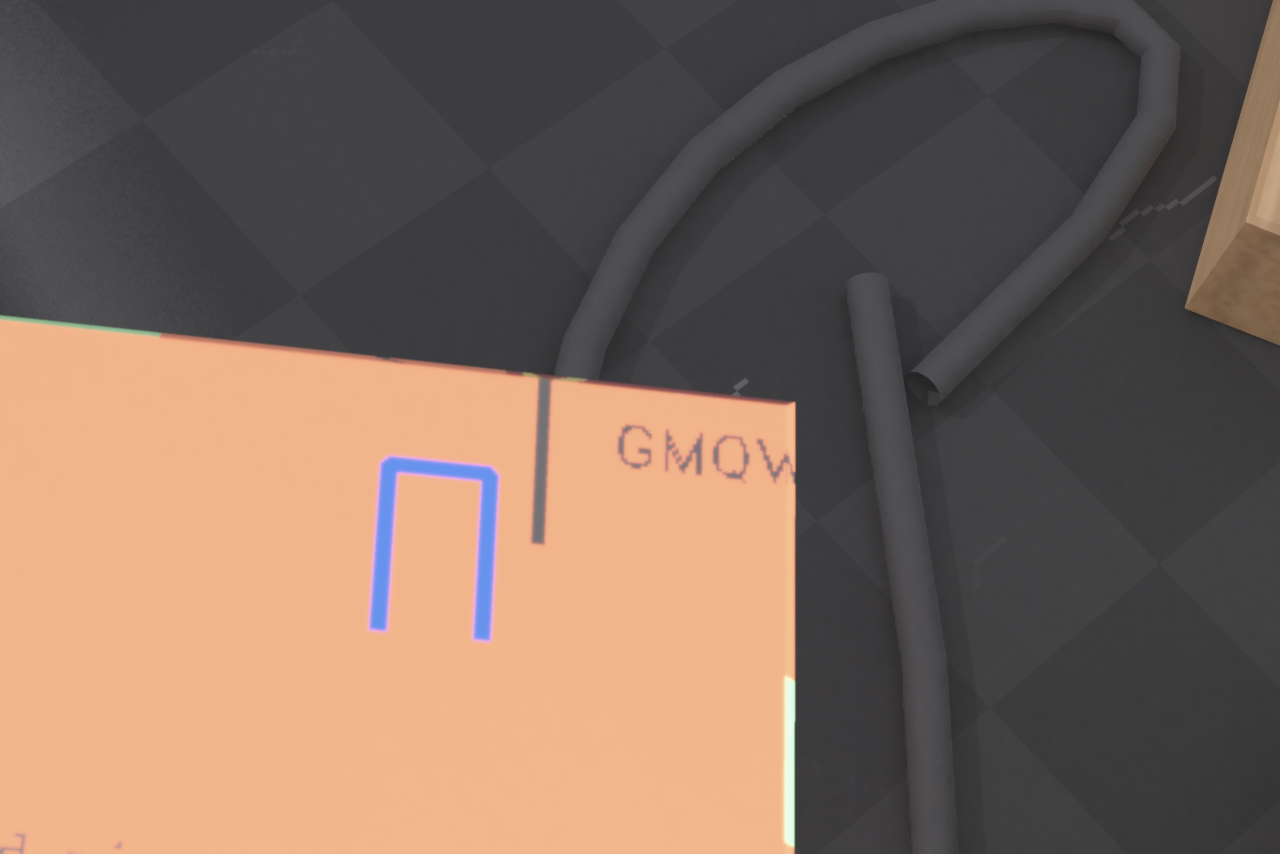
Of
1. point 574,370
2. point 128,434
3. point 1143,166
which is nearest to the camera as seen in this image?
point 128,434

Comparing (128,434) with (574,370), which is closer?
(128,434)

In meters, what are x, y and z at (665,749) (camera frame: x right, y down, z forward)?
(0.002, 0.022, 0.210)

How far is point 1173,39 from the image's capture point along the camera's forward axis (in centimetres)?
46.8

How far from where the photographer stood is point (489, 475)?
0.711 ft

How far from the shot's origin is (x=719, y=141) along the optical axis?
44.5cm

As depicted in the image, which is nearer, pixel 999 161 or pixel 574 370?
pixel 574 370

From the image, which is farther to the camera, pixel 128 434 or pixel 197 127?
pixel 197 127

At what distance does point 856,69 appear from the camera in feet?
1.499

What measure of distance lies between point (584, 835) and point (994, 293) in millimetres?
247

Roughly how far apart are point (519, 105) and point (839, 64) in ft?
0.154

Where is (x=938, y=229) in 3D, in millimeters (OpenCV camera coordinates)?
(43, -28, 452)

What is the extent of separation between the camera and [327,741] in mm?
206

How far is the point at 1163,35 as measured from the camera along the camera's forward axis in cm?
46.7

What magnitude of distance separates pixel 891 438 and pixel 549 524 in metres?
0.216

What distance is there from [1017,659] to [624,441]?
0.696 feet

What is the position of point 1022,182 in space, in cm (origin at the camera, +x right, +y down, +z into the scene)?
(5.6, -3.6, 45.8)

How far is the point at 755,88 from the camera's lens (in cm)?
45.2

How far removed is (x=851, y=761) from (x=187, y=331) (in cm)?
10.6

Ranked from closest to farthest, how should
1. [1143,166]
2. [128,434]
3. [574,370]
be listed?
[128,434]
[574,370]
[1143,166]

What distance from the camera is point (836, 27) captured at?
0.464m

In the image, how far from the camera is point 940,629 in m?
0.418

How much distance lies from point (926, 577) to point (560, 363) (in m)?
0.057
